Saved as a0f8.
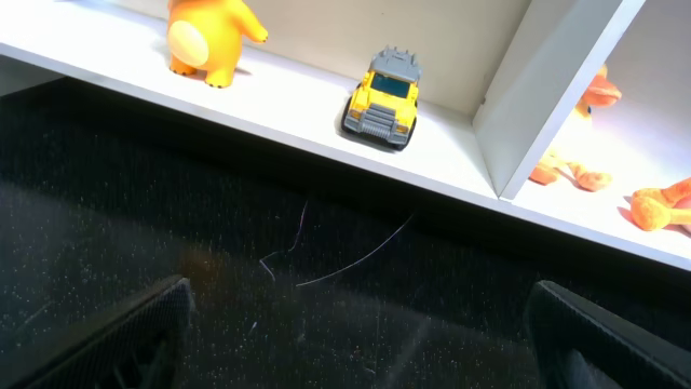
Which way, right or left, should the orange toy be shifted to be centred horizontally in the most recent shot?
left
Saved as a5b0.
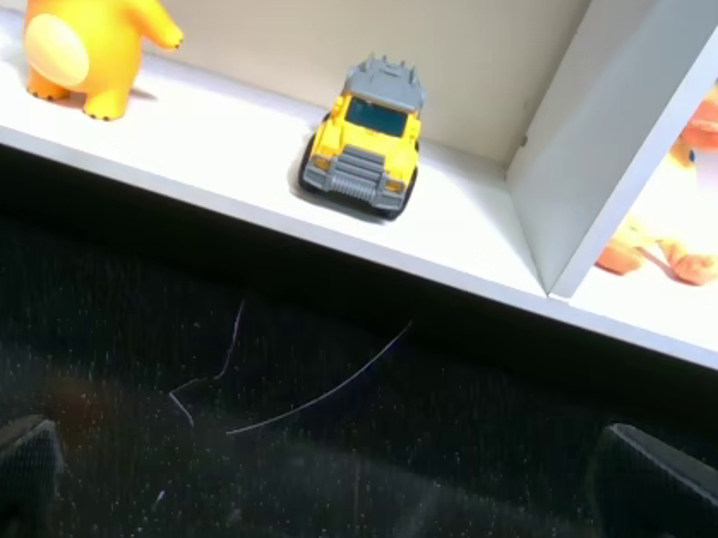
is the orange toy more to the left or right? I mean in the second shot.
left
